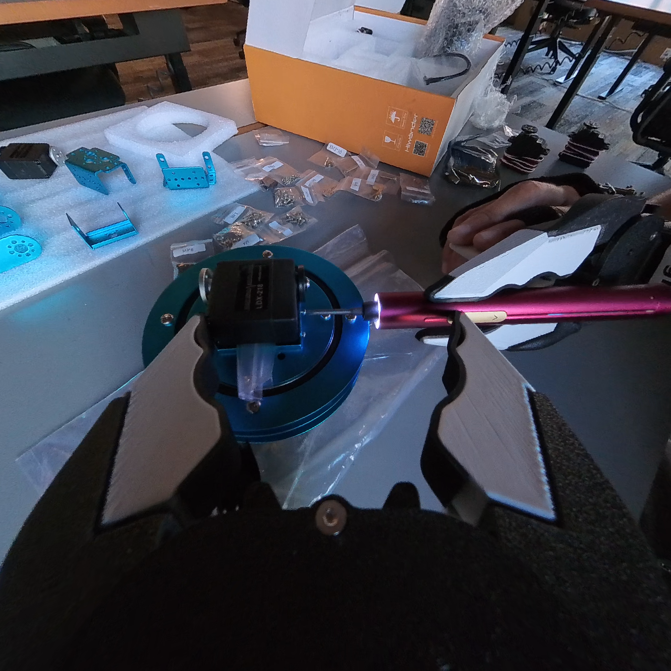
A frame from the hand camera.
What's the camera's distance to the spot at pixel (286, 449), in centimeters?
Depth: 19.1 centimeters.
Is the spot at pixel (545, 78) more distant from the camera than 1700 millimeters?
yes
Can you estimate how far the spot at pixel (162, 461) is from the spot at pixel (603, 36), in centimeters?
It's about 288.7 centimeters.
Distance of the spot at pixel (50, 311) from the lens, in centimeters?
23.5 centimeters.
